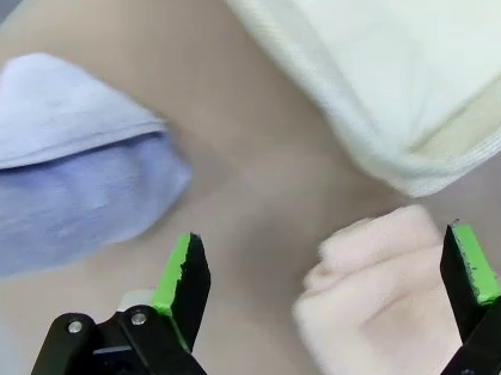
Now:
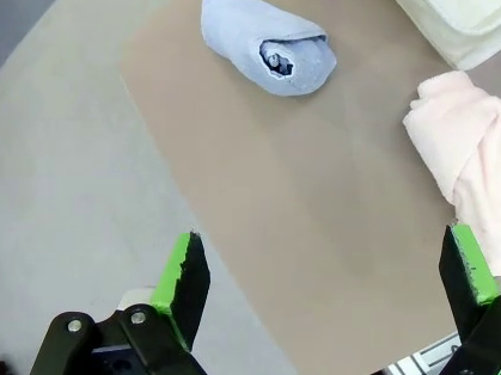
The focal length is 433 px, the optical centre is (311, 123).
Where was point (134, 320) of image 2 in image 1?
on the gripper
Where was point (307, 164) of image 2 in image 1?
hidden
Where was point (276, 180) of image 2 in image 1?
hidden
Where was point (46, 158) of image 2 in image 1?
out of view
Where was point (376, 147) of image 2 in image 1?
[256, 328]
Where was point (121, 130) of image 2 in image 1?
hidden
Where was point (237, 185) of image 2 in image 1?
hidden
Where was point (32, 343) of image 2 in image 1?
out of view
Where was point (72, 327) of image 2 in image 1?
on the gripper
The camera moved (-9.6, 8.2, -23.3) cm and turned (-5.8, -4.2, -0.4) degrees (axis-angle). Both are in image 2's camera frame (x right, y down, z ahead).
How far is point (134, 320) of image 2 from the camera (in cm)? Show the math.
Same point in image 1: it moves with the camera, so can't triangulate
Estimated depth ≈ 9.1 cm
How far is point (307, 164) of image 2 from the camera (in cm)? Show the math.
Same point in image 1: hidden, so can't triangulate
Estimated depth ≈ 53.8 cm
